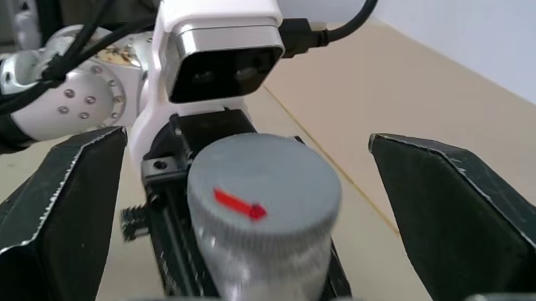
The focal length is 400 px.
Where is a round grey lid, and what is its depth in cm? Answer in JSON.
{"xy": [261, 192], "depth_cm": 11.4}
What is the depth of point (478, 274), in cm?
6.6
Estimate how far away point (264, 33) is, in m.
0.14
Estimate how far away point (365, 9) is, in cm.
18.5
